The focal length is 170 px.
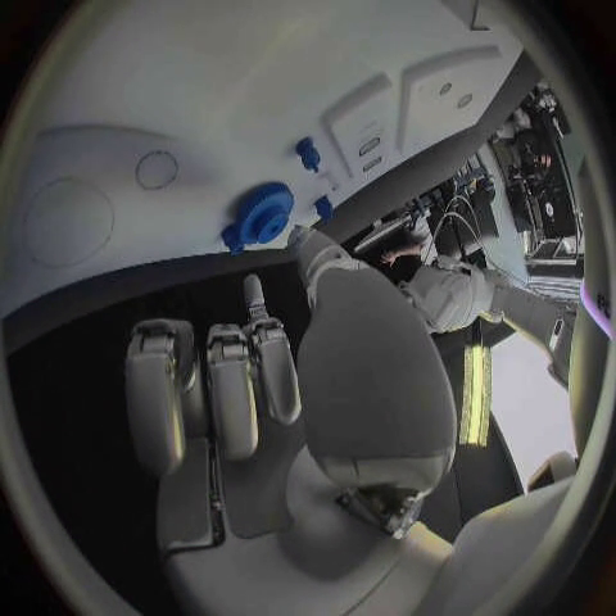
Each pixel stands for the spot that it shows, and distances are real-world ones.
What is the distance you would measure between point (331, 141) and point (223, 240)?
128mm

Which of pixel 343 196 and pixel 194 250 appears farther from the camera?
pixel 343 196

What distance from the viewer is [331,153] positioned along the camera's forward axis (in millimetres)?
132

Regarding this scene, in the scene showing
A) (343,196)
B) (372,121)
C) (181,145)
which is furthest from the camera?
(343,196)

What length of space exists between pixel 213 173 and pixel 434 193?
983 millimetres

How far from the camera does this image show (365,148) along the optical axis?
0.13 metres

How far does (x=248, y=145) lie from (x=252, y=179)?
0.101 feet

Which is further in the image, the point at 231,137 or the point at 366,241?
the point at 366,241

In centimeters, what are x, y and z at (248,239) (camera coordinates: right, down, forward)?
(-5.6, -5.6, 16.4)

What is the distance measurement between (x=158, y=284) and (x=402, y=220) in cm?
173.2

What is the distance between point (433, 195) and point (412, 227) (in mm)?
801

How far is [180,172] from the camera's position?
7.3cm

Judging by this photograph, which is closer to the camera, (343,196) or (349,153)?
(349,153)

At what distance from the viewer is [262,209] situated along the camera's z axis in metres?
0.14

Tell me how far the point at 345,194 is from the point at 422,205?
1.27 metres

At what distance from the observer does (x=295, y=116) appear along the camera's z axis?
8.2 cm

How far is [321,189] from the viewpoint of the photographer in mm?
188

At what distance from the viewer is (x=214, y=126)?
0.06 metres

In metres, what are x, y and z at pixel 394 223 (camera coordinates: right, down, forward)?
(0.835, -0.620, 1.388)

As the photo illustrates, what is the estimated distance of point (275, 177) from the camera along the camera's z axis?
0.426 ft

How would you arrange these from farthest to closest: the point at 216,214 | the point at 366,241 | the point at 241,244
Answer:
the point at 366,241 → the point at 241,244 → the point at 216,214

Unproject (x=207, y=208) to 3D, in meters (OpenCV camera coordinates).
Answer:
(-0.076, -0.063, 0.116)

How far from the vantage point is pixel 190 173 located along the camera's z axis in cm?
7.9
